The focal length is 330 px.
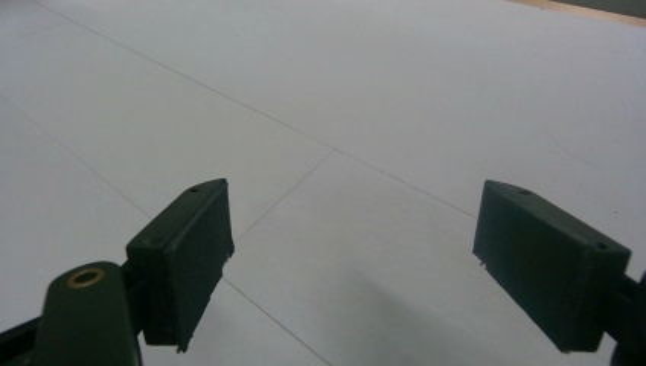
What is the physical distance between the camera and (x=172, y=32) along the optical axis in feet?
0.966

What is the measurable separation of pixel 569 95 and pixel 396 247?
187 mm

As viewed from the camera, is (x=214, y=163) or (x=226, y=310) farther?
(x=214, y=163)

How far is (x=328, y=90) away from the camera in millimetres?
232

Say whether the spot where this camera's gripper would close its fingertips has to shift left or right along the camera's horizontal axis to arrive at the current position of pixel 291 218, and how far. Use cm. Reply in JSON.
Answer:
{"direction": "left", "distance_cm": 2.3}

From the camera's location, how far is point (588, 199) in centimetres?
16.8

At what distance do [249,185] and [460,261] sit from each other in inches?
4.23

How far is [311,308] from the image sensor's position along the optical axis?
0.129m

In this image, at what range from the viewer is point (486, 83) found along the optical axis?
24.1 centimetres

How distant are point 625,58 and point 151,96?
36.8cm

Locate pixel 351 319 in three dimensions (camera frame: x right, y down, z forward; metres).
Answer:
(0.011, 0.052, 0.127)

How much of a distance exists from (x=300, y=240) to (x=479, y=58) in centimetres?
21.8

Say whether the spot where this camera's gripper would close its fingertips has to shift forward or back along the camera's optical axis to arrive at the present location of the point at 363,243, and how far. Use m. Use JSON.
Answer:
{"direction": "forward", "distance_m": 0.037}

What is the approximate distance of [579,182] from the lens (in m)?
0.176

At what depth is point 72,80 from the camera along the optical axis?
0.240 m

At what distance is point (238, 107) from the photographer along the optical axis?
0.218 meters

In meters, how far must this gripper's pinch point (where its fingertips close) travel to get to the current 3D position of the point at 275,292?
0.052

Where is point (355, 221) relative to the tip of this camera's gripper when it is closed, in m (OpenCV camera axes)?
(0.007, 0.012, 0.045)

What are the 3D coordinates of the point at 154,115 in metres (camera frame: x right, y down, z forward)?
(-0.108, -0.043, 0.212)

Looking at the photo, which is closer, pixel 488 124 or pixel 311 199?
pixel 311 199

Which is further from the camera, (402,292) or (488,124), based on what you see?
(488,124)

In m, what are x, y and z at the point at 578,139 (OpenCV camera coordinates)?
(0.156, -0.026, 0.200)

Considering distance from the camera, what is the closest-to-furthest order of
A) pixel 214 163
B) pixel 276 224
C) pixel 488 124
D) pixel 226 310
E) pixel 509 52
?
pixel 226 310
pixel 276 224
pixel 214 163
pixel 488 124
pixel 509 52

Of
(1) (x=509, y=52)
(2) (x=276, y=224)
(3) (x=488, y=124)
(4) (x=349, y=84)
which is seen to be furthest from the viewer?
(1) (x=509, y=52)

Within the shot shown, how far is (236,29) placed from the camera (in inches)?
11.75

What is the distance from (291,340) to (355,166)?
0.311ft

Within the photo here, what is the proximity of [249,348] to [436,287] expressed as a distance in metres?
0.077
